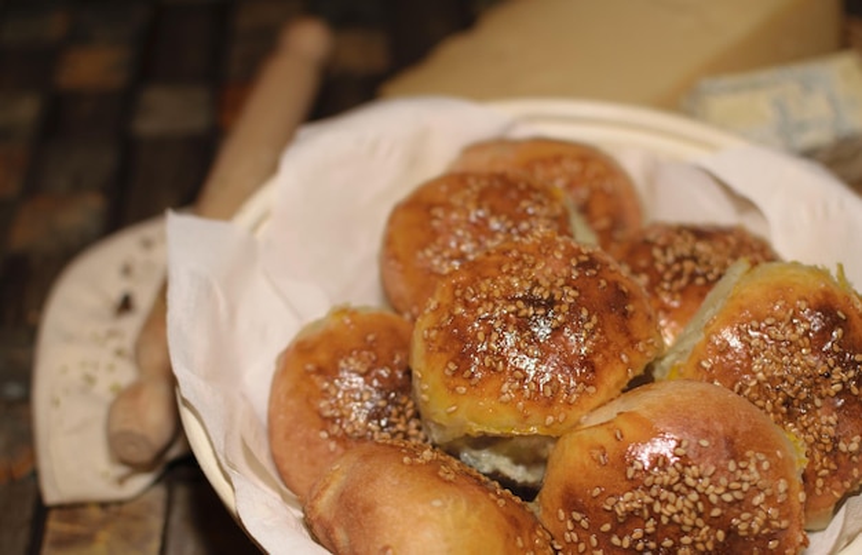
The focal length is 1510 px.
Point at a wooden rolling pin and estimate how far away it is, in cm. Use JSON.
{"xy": [219, 200], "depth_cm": 61.0}
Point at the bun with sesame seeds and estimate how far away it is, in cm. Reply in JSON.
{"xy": [529, 343], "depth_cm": 47.3}
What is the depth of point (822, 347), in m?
0.476
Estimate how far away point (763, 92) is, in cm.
66.3
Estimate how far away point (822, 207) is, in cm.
53.7
